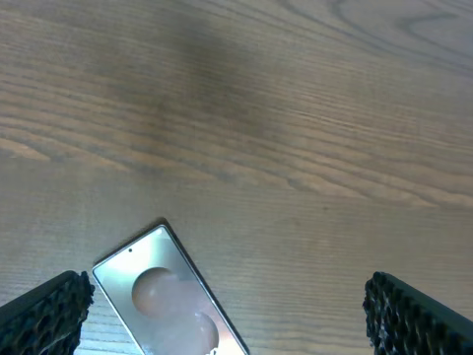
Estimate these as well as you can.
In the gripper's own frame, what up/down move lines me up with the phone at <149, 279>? down 142 mm
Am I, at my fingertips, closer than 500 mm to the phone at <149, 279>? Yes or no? yes
